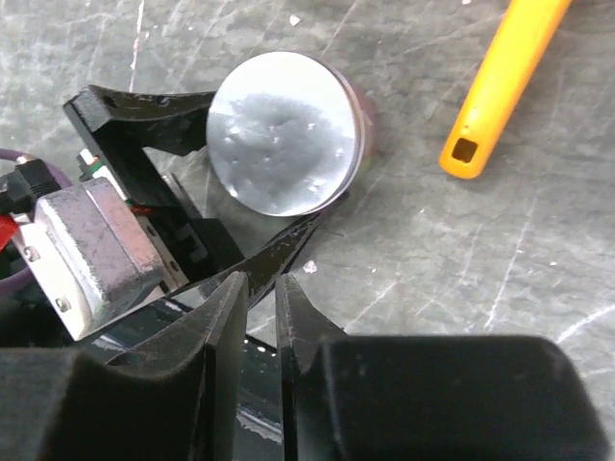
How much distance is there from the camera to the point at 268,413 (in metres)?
0.330

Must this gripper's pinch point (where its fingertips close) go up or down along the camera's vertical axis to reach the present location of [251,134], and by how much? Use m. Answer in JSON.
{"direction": "up", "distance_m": 0.067}

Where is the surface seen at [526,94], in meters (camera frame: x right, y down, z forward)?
(0.117, -0.073, 0.230)

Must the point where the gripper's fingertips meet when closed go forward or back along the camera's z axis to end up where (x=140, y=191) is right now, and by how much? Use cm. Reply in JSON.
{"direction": "forward", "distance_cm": 4.2}

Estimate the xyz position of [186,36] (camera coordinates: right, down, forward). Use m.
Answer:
(-0.084, -0.134, 0.282)

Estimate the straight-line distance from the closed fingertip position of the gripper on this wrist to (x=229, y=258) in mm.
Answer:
100

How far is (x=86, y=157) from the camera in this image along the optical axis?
0.186 m

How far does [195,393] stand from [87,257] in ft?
0.247

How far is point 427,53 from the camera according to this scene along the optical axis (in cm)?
24.0

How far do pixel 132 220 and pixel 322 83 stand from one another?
4.40 inches

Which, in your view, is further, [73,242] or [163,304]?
[163,304]

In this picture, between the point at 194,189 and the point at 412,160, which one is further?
the point at 194,189

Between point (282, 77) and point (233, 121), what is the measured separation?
0.035 meters

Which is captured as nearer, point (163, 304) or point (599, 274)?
point (599, 274)

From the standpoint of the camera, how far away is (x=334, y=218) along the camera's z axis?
27.9cm

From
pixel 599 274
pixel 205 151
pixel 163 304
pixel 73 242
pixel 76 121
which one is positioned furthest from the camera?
pixel 163 304

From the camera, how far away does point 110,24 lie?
0.298 m

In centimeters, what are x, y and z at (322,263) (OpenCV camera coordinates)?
(1.0, 2.3, 28.9)

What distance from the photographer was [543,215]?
0.791 feet

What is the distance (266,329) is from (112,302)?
0.200 m

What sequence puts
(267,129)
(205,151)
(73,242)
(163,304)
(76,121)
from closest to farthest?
(73,242)
(76,121)
(267,129)
(205,151)
(163,304)

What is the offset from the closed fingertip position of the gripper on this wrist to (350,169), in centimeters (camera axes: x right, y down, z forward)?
(3.7, -4.8, 5.7)

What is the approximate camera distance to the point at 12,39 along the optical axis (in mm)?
330

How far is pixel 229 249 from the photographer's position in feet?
0.835

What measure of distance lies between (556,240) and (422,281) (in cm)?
7.7

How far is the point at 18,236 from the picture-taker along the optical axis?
0.132m

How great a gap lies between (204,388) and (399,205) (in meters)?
0.211
